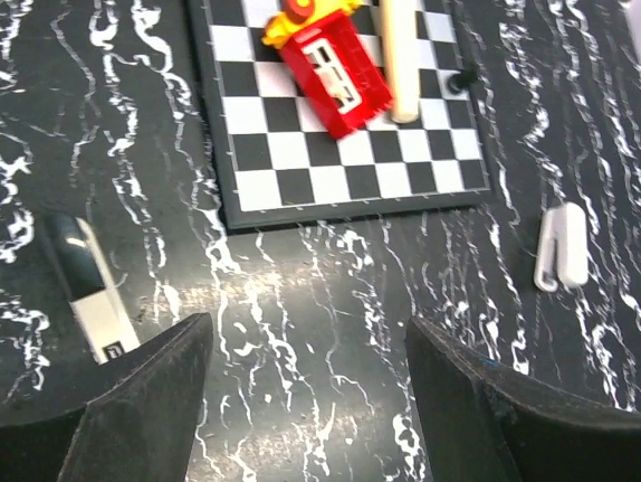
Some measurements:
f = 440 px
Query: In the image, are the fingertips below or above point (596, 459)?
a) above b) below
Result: a)
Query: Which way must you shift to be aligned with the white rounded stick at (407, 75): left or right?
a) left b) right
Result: b)
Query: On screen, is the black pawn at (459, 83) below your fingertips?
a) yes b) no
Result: b)
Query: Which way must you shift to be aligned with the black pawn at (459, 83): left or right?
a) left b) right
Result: b)
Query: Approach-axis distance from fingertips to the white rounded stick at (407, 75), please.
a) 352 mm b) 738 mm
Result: a)
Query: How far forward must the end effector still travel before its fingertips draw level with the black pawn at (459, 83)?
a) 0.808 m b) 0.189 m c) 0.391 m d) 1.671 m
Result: c)
